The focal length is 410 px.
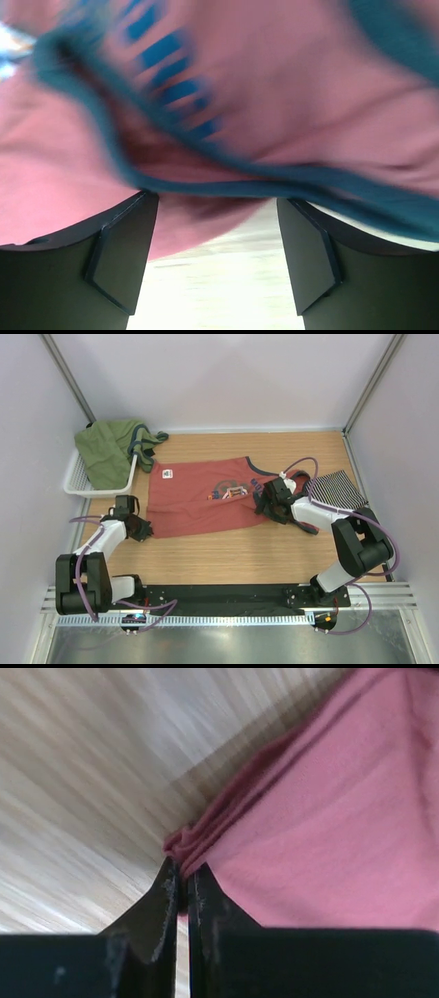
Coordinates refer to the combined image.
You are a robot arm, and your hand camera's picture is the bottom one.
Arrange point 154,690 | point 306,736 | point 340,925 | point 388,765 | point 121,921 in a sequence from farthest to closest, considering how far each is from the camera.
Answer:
point 340,925 > point 388,765 > point 306,736 > point 154,690 > point 121,921

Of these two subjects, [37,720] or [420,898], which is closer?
[37,720]

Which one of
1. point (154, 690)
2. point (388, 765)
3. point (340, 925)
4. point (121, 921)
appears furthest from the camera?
point (340, 925)

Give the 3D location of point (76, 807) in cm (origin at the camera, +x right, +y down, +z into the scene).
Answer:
(-4.4, -0.8, 12.3)

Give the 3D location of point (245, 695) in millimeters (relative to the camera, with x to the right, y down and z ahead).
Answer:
(8, -41, 120)

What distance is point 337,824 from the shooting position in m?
0.17

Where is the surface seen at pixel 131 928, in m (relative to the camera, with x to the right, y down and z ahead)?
(-0.018, 0.019, 0.083)

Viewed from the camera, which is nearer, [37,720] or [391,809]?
[37,720]

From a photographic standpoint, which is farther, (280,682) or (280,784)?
(280,784)

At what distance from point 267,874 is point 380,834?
2.18 inches

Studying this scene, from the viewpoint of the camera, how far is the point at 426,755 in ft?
0.53

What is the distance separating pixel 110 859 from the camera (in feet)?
0.46

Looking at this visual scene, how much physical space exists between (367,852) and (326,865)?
0.02m

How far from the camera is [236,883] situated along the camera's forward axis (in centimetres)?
16.4

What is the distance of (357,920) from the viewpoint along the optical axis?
219 mm

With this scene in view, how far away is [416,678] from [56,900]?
146 millimetres

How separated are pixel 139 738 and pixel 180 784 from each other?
0.071 feet

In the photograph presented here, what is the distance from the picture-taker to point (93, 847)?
0.440 feet

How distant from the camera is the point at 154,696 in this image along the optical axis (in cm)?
11.0

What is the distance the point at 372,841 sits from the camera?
0.606ft

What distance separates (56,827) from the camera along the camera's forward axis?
0.408 feet

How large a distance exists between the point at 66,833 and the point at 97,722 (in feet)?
0.13

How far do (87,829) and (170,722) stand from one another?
44 mm
